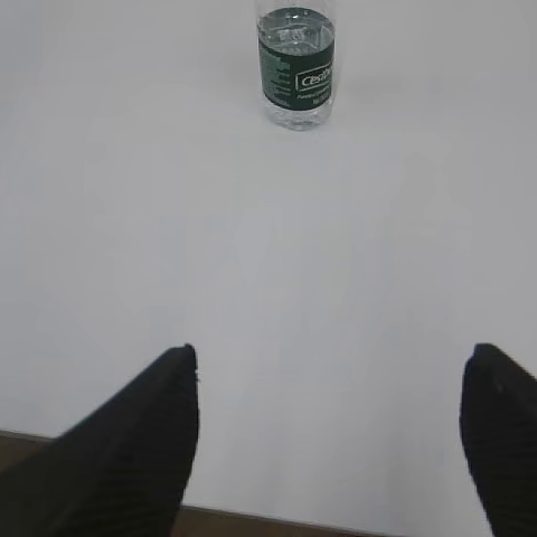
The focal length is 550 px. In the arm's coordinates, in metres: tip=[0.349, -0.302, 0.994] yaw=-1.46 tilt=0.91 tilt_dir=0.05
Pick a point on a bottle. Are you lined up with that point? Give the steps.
Bottle: at (297, 66)
Spot straight below the gripper: (288, 472)
Error right in the image: about 0.000 m
Error up in the image: about 0.278 m
Image right, in the arm's axes = (cos(yaw), sin(yaw)) = (cos(-1.46), sin(-1.46)) = (0.111, -0.994)
Image up, in the arm's axes = (-sin(yaw), cos(yaw)) = (0.994, 0.111)
Move = error right * image right + error up * image up = 0.000 * (0.111, -0.994) + 0.278 * (0.994, 0.111) = (0.276, 0.031) m
Goal = tip + move = (0.349, -0.302) + (0.276, 0.031) = (0.625, -0.271) m
Distance to move = sqrt(0.276^2 + 0.031^2) = 0.278 m
Lined up (within 0.02 m)? 0.278 >= 0.02, so no
